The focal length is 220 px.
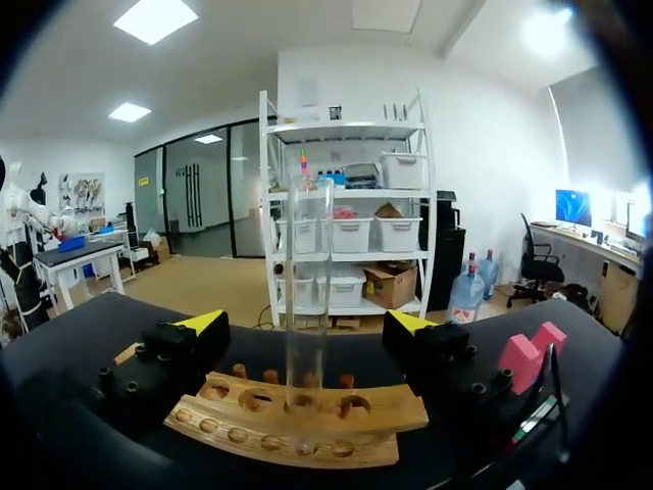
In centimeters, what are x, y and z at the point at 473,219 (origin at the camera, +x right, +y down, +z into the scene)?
(156.9, -17.1, 167.4)

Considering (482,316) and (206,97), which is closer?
(482,316)

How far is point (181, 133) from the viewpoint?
3022 mm

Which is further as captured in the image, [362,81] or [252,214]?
[252,214]

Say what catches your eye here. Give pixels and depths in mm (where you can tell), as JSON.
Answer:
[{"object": "wooden rack", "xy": [296, 418], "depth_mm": 90}, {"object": "clear test tube", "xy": [307, 277]}]

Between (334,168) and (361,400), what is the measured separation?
6.006 ft

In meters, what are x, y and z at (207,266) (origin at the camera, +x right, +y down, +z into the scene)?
(-1.602, 0.448, 2.985)

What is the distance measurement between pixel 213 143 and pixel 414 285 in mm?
3446

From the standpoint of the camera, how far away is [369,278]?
4.999 ft

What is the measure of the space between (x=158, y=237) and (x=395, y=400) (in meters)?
4.102

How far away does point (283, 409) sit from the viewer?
96 millimetres

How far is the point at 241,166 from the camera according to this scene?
3104mm

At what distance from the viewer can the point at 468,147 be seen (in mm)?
1552

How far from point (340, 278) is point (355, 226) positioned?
1.270ft

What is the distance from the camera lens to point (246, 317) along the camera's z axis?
1.692m

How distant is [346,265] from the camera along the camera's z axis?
1673 mm

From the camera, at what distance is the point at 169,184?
10.736 ft

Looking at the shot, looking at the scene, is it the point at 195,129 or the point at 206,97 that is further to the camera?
the point at 195,129
